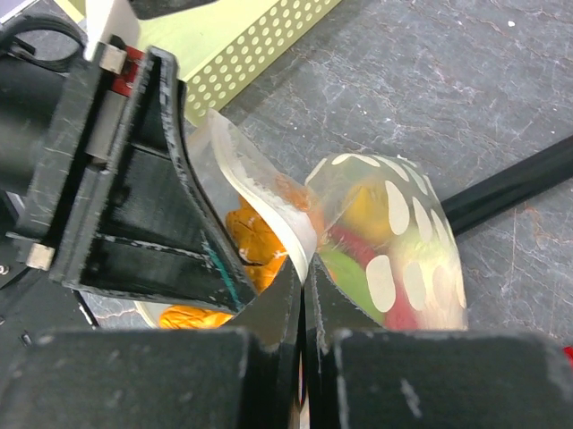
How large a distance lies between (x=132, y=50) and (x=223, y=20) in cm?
36.1

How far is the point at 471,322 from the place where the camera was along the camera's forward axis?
34.4 cm

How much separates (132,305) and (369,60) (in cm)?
36.9

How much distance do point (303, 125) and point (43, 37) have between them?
379 millimetres

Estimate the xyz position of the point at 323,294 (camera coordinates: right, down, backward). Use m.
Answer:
(0.010, 0.021, -0.100)

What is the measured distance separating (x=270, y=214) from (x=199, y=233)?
0.182ft

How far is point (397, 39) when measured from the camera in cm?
43.3

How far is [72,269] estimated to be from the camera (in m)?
0.15

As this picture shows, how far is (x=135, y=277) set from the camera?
17.2cm

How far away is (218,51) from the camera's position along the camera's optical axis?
37.2 cm

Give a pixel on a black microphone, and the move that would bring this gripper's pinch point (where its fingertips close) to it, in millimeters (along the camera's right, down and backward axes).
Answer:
(539,174), offset (222, -53, -186)

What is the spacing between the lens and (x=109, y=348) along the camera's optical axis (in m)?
0.03

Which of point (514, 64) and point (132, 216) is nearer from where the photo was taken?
point (132, 216)

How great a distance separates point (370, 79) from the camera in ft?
1.40

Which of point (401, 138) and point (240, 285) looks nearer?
point (240, 285)

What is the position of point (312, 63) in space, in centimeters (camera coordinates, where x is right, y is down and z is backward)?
(3.0, -17.3, -44.3)

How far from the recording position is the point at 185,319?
0.634ft

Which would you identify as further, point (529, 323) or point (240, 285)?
point (529, 323)
